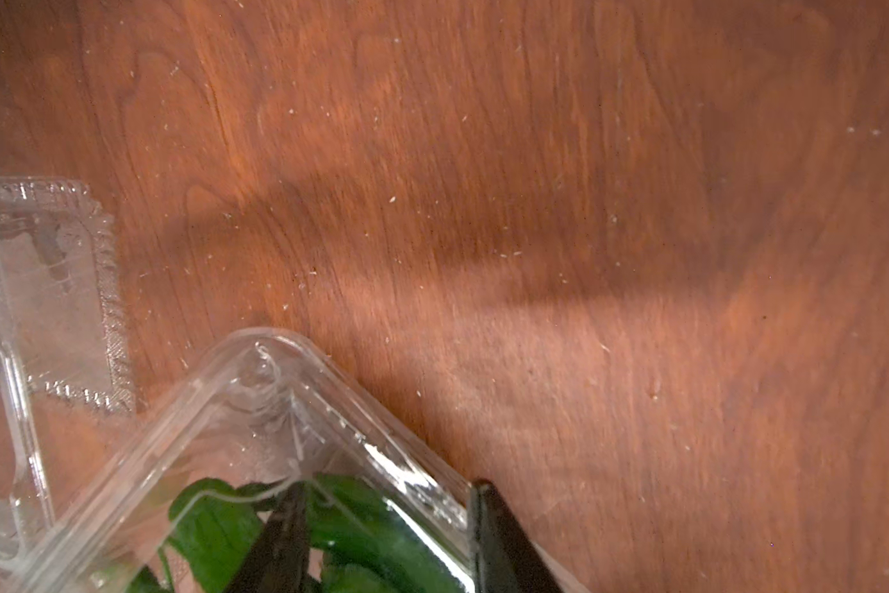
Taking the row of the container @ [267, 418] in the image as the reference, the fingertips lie below it.
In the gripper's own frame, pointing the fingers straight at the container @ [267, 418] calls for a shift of 5 centimetres to the left and 4 centimetres down.
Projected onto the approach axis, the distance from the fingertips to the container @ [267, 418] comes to 6 centimetres.
